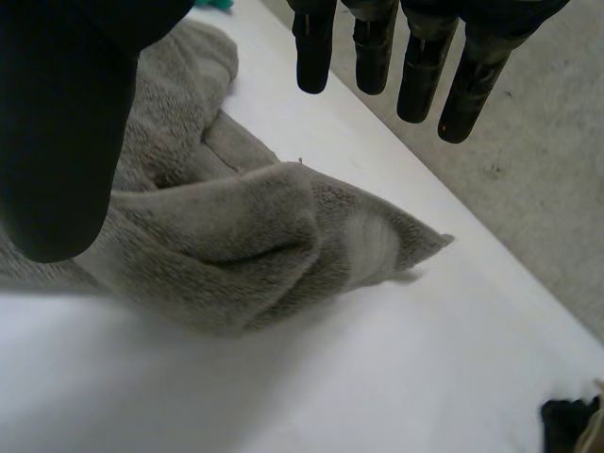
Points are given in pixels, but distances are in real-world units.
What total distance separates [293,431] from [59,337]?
114 millimetres

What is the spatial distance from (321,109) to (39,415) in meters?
0.487

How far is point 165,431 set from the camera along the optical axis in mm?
151

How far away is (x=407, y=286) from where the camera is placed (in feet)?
1.095

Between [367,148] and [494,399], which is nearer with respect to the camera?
[494,399]

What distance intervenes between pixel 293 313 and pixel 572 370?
0.380m

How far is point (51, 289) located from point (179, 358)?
6.5cm

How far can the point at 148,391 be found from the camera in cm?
15.8

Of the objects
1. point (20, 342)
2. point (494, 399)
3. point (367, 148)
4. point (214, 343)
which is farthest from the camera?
point (367, 148)

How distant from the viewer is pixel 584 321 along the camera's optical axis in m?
0.554

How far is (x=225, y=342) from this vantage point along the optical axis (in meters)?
0.194

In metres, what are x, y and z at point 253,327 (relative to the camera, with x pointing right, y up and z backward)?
(-0.025, -0.058, -0.208)

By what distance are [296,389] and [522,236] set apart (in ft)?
1.754

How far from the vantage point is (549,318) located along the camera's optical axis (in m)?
0.492

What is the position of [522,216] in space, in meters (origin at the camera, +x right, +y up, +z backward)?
(0.355, 0.011, -0.586)

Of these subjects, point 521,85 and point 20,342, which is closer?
point 20,342

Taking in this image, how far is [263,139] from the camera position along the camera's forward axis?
370mm

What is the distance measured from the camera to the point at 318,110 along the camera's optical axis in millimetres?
523

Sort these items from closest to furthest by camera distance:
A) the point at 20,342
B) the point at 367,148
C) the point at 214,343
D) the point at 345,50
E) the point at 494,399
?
the point at 20,342
the point at 214,343
the point at 494,399
the point at 367,148
the point at 345,50

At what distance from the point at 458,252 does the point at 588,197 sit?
0.792 feet

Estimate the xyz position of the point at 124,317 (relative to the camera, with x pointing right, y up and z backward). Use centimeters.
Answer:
(-8.2, -4.4, -17.4)

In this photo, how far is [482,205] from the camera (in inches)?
24.42
